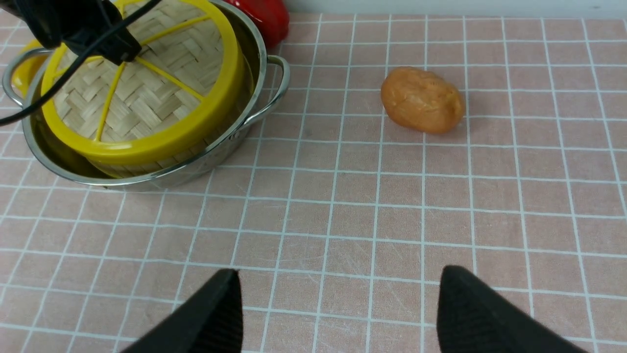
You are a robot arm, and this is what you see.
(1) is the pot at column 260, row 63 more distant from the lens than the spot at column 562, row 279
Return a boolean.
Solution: True
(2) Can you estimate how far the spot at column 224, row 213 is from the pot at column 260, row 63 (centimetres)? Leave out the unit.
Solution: 17.1
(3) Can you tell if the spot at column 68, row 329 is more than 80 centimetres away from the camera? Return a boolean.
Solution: False
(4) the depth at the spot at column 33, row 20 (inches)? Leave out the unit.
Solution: 13.4
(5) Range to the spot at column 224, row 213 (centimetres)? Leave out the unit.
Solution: 49.3
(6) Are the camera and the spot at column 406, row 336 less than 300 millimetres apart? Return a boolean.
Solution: False
